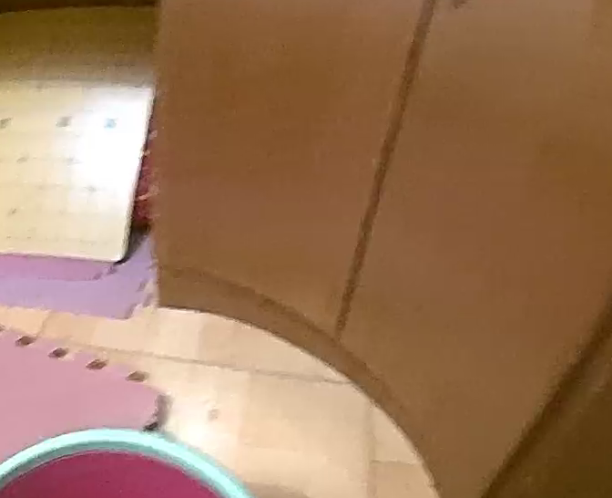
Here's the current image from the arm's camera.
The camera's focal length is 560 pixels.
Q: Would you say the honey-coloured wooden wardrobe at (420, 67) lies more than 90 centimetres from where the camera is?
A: no
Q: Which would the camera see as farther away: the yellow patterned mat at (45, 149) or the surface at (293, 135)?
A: the yellow patterned mat at (45, 149)
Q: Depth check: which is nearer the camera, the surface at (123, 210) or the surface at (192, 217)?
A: the surface at (192, 217)
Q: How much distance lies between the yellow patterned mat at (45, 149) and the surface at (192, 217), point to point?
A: about 39.2 centimetres
